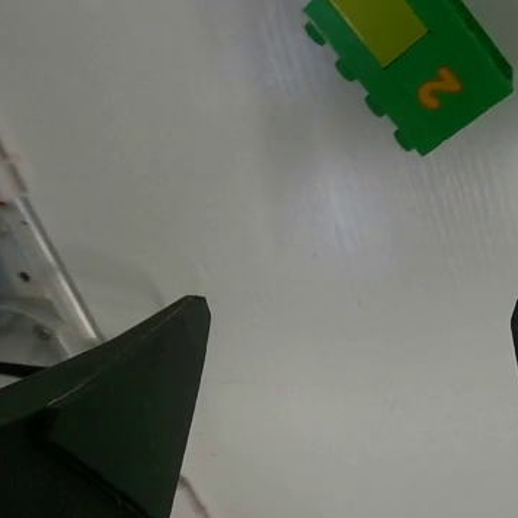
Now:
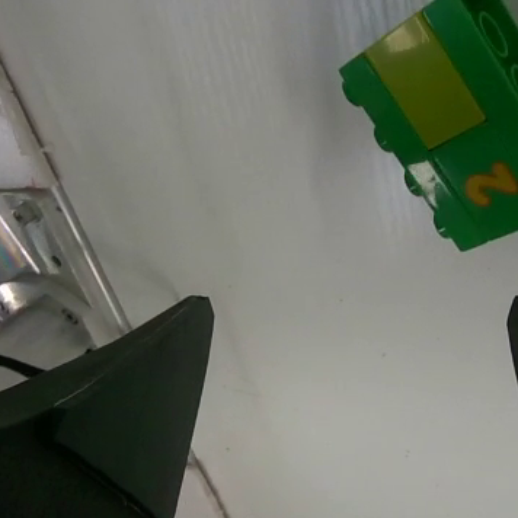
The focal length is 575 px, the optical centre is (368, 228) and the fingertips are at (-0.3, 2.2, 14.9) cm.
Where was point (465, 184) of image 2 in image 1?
[418, 93]
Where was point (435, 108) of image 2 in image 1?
[386, 30]
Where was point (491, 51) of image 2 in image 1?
out of view
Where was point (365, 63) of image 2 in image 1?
[325, 0]
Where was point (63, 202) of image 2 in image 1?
[29, 215]
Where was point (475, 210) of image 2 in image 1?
[428, 114]
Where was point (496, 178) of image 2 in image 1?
[443, 81]
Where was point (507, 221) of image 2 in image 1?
[455, 119]
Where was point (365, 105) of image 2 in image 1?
[330, 40]
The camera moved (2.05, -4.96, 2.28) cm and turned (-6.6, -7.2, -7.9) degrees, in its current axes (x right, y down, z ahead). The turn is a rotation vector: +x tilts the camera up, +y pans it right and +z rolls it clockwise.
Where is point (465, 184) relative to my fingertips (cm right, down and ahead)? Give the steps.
In image 1: (418, 93)
Lens distortion: small
Corrected for the turn = (418, 93) rotated by (6.6, 7.2, 7.9) degrees = (519, 31)
Shift in y = 31 - 184 = -153 px
Pixels from centre = 31 - 228 = -197 px
Depth = (focal length * move down - pixels from centre * move ahead) / shift = (575 * (-4.96) - (-197) * 2.28) / (-153) = (-2852 - (-449.16)) / (-153) = -2402.84 / (-153) = 15.7 cm
Right of the camera = (x - centre x) * depth / focal length = (465 - 368) * 15.7 / 575 = 2.6 cm
Down from the camera = (y - centre y) * depth / focal length = (184 - 228) * 15.7 / 575 = -1.2 cm
Offset = (right, down, depth) - fingertips = (2.6, -1.2, 15.7) - (-0.3, 2.2, 14.9) = (2.9, -3.4, 0.8) cm
If I closed now, would that point be between the fingertips? no
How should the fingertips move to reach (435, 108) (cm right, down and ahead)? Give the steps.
In image 1: (386, 30)
Lens distortion: small
Corrected for the turn = (386, 30) rotated by (6.6, 7.2, 7.9) degrees = (495, -41)
Shift in y = -41 - 108 = -149 px
Pixels from centre = -41 - 228 = -269 px
Depth = (focal length * move down - pixels from centre * move ahead) / shift = (575 * (-4.96) - (-269) * 2.28) / (-149) = (-2852 - (-613.32)) / (-149) = -2238.68 / (-149) = 15.0 cm
Right of the camera = (x - centre x) * depth / focal length = (435 - 368) * 15.0 / 575 = 1.7 cm
Down from the camera = (y - centre y) * depth / focal length = (108 - 228) * 15.0 / 575 = -3.1 cm
Offset = (right, down, depth) - fingertips = (1.7, -3.1, 15.0) - (-0.3, 2.2, 14.9) = (2.0, -5.3, 0.1) cm
If I closed now, would that point be between the fingertips? no
